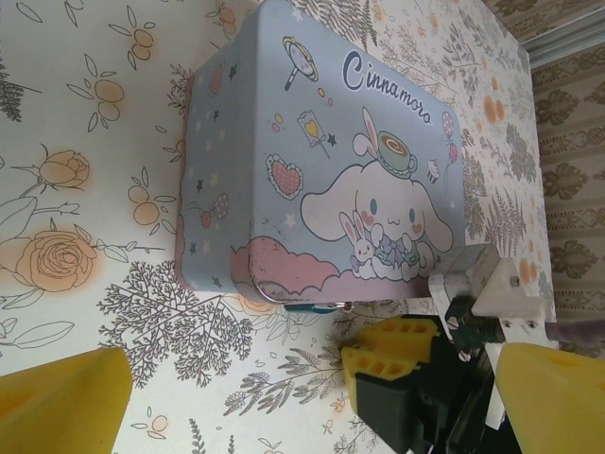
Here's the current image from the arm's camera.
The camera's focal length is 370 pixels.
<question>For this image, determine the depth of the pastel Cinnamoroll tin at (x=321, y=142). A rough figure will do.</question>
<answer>Roughly 0.16 m.</answer>
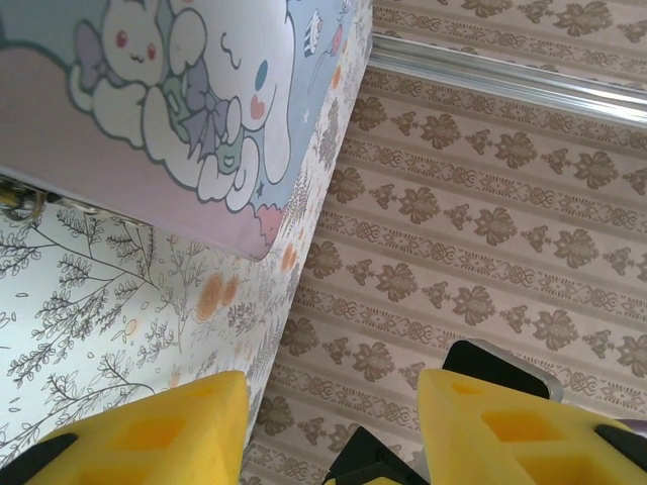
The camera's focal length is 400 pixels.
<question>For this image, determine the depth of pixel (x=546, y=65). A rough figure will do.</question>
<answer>Roughly 0.65 m.</answer>
